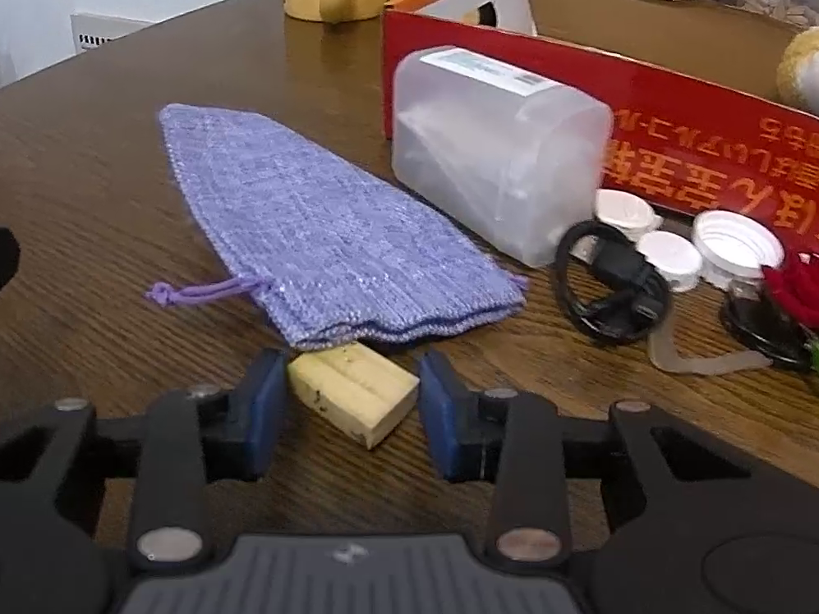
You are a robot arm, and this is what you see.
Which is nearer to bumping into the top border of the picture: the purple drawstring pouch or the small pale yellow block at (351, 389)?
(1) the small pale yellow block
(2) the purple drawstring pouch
2
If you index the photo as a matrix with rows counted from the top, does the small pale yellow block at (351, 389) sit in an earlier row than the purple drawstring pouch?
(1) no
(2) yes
1
